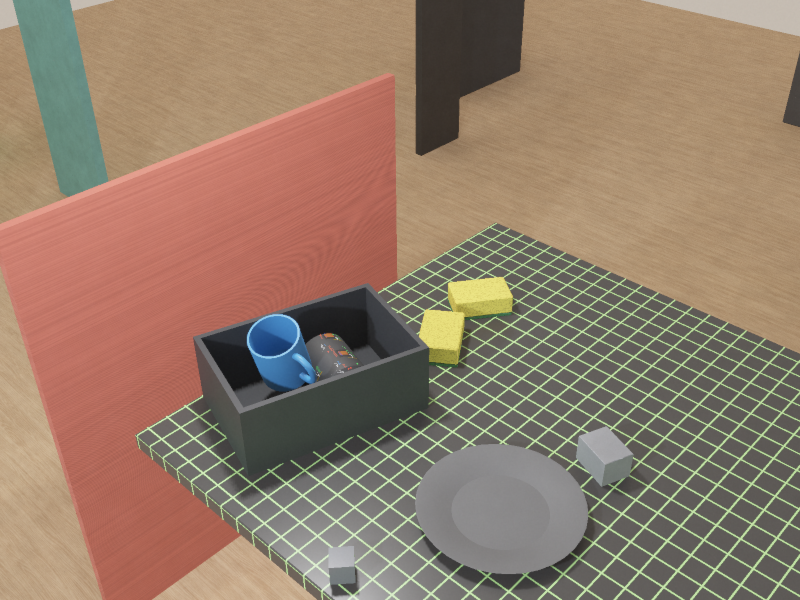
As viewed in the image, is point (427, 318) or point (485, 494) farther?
point (427, 318)

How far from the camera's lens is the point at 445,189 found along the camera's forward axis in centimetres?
362.0

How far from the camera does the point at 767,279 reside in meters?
3.071

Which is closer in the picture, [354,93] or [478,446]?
[478,446]

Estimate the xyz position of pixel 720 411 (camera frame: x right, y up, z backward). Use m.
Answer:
(0.498, -0.173, -1.419)

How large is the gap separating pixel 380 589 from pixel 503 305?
0.622 metres

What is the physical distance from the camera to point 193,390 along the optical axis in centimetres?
187.3

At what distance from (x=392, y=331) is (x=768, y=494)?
0.597 meters

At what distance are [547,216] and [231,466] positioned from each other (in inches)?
91.32

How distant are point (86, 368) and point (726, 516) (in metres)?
1.103

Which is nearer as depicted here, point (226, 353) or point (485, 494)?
point (485, 494)

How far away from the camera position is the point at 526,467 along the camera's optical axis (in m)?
1.308

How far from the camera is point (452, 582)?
1.159 m

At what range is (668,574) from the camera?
1.166 metres

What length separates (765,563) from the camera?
1.179 metres

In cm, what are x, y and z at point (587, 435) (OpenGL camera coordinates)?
(27.0, -19.5, -131.3)

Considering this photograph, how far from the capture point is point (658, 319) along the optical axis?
5.312 ft
